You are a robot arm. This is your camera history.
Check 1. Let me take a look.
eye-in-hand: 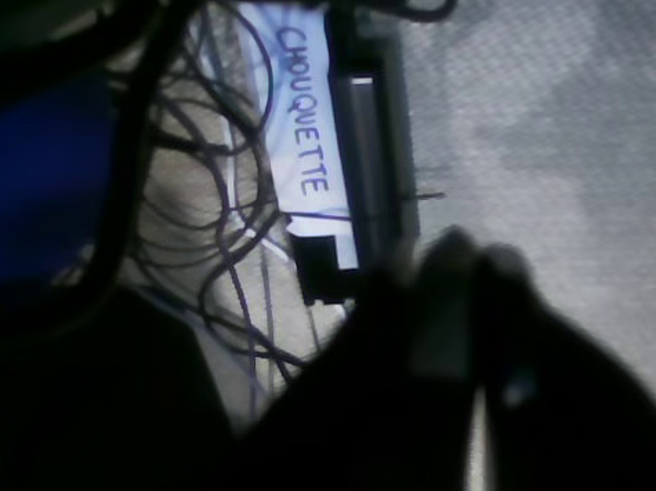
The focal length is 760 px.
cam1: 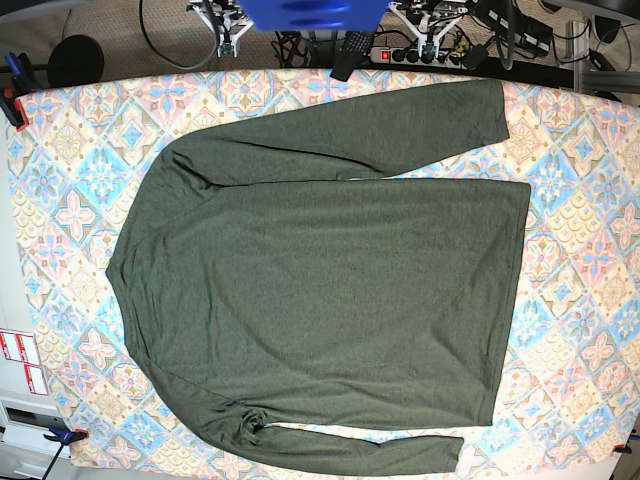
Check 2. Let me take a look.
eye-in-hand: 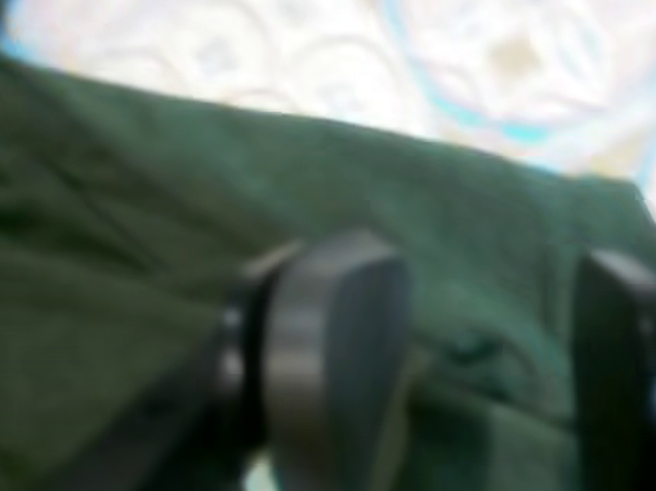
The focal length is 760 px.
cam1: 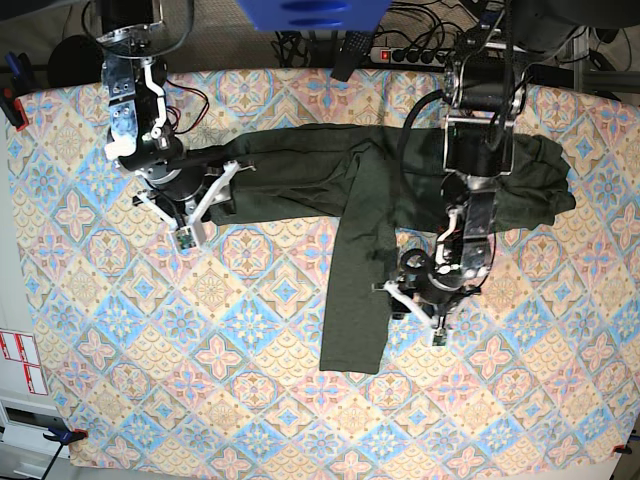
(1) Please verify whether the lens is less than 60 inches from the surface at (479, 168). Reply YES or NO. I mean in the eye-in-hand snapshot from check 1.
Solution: YES
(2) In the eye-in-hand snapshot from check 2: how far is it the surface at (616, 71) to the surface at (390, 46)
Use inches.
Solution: 2.5
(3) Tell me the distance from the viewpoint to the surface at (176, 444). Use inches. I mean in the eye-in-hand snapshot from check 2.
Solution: 3.1
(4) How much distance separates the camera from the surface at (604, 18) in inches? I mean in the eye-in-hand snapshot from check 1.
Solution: 22.1
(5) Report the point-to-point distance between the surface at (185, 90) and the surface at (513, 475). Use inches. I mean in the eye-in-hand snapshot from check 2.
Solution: 5.6
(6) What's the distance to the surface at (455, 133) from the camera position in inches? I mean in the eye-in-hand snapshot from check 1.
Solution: 24.4
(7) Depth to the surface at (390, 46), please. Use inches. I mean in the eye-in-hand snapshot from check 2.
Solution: 8.7
